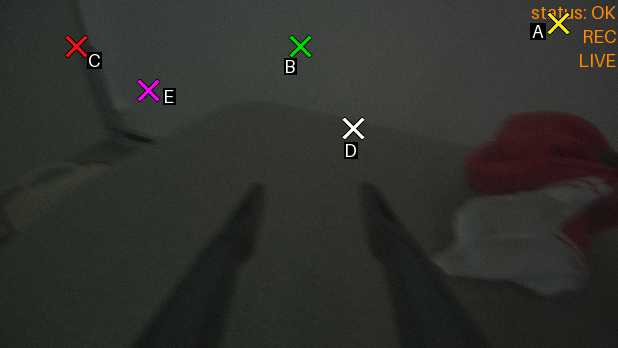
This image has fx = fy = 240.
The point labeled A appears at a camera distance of 18 in.
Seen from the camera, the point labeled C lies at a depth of 25 in.
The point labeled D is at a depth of 17 in.
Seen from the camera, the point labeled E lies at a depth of 31 in.
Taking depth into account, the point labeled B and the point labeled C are 26 in apart.
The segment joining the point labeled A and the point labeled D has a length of 20 in.
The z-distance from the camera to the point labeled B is 24 in.
